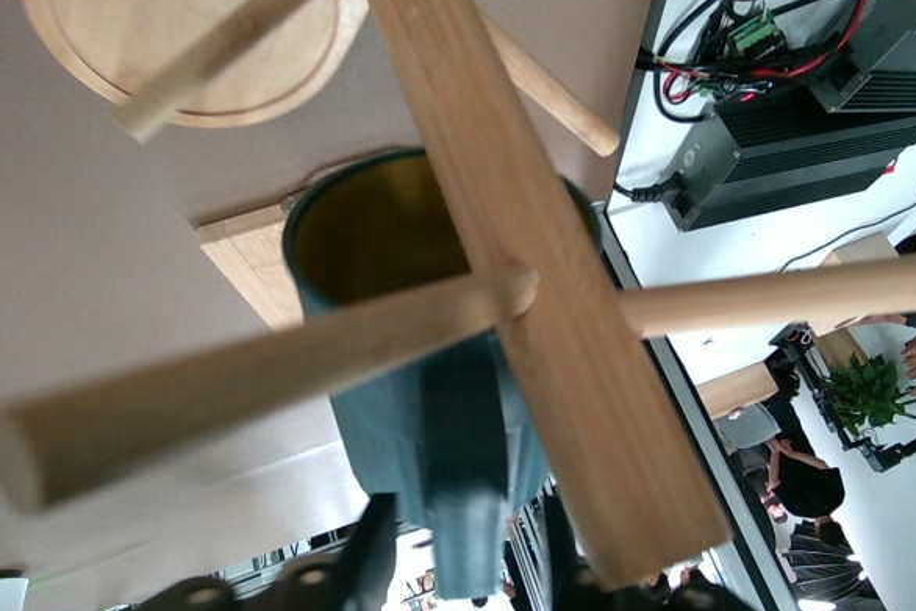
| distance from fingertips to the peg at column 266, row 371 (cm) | 10.3 |
